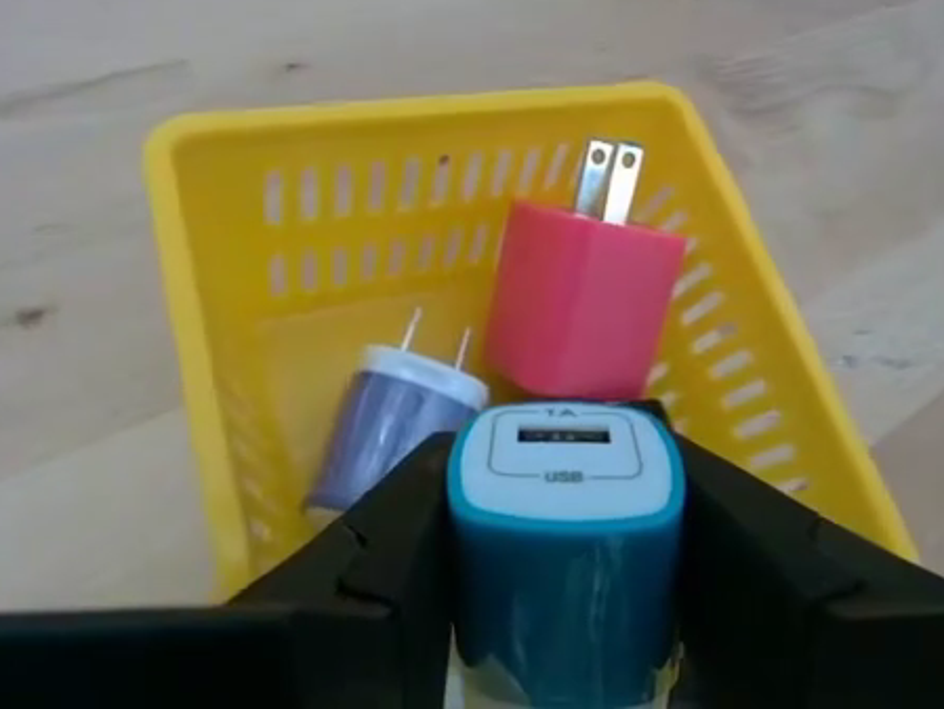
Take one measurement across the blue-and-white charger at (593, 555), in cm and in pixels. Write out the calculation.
Actual span ≈ 2.5 cm
Edge pixels: (459, 555), (675, 555)
Span in the image = 675 − 459 = 216 px
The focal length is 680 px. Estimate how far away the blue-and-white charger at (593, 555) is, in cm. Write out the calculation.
Distance = focal length × actual span ÷ span in the image = 680 × 2.5 ÷ 216 = 7.9 cm
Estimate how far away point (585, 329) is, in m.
0.141
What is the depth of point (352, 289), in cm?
16.7
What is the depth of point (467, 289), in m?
0.183
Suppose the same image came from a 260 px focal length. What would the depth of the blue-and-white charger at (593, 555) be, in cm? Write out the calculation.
Distance = focal length × actual span ÷ span in the image = 260 × 2.5 ÷ 216 = 3.0 cm
